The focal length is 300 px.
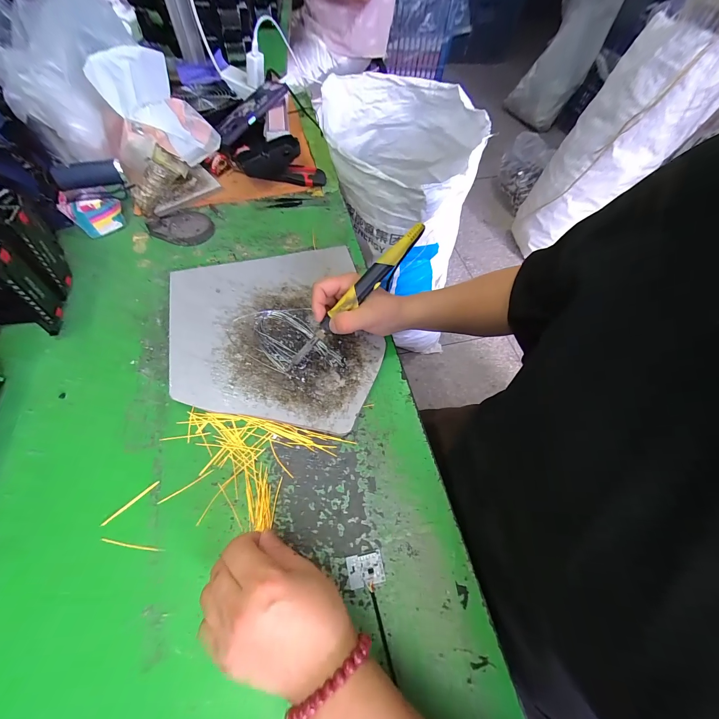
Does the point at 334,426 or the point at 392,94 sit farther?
the point at 392,94

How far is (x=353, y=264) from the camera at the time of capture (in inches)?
17.98

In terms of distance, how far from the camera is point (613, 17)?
1.699 m

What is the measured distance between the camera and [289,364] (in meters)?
0.360

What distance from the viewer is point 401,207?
53.2cm

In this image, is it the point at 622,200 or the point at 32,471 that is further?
the point at 32,471

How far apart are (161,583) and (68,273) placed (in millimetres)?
412

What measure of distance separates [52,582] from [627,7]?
2.855 m

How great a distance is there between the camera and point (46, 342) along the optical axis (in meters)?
0.373

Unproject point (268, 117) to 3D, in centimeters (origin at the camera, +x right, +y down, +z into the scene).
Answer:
(-16.4, -43.9, 54.7)

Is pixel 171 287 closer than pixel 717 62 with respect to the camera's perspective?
Yes

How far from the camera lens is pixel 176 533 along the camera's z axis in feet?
0.930

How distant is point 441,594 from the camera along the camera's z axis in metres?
0.269

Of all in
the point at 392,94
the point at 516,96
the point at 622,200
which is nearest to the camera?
the point at 622,200

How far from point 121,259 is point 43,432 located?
262 millimetres

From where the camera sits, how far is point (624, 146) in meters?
1.019

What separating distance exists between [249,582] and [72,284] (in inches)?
18.00

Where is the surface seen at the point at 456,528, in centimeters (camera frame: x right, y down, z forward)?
(9.5, 16.6, 29.5)

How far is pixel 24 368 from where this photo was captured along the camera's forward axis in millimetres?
356

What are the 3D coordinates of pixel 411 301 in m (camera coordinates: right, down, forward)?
(0.060, -0.066, 0.348)

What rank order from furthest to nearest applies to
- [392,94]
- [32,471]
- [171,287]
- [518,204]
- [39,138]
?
1. [518,204]
2. [392,94]
3. [39,138]
4. [171,287]
5. [32,471]

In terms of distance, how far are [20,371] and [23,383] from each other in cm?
1.8

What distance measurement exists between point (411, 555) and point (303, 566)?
0.106 meters
